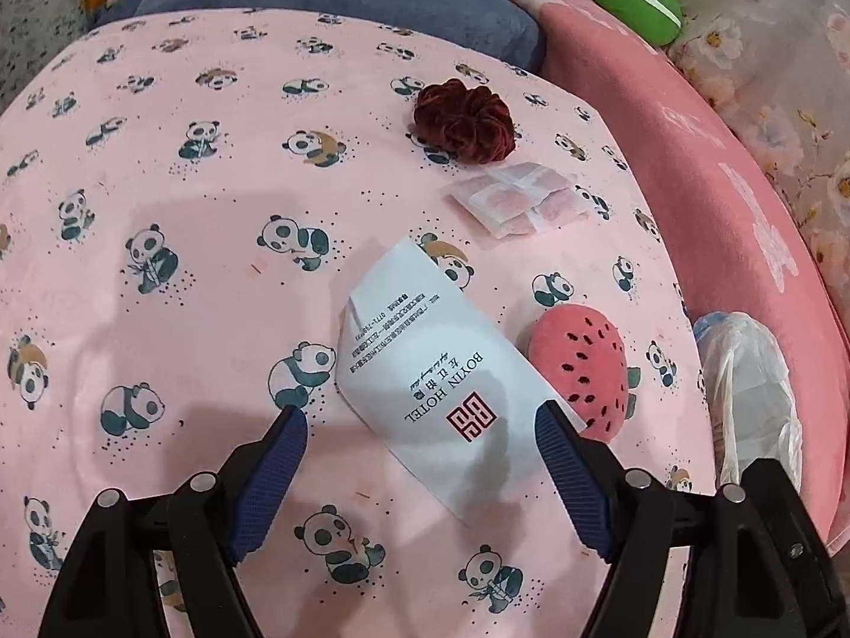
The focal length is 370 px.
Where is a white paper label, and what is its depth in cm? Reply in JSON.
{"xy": [425, 367], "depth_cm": 13.6}
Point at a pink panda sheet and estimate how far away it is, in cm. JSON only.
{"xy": [174, 214], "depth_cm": 15.3}
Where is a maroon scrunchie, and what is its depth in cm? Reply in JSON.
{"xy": [462, 120], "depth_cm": 21.1}
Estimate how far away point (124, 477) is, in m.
0.101
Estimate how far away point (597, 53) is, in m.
0.451
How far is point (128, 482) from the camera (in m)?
0.101
